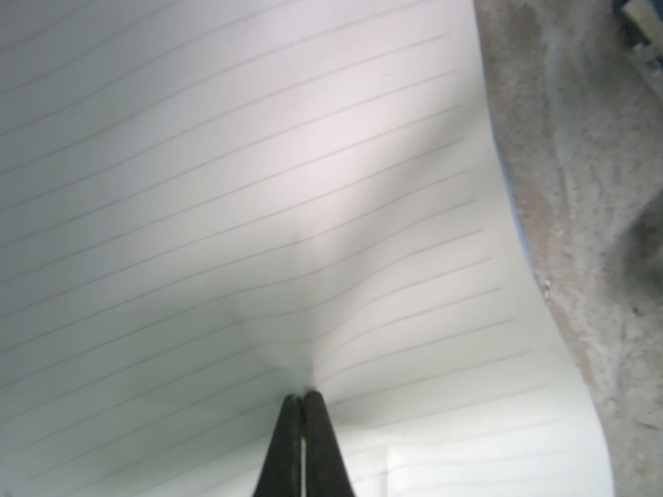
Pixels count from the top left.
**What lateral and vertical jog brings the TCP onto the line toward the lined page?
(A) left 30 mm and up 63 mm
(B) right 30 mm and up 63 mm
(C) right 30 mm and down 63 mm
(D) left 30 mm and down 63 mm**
(A) left 30 mm and up 63 mm

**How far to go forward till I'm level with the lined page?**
16 mm

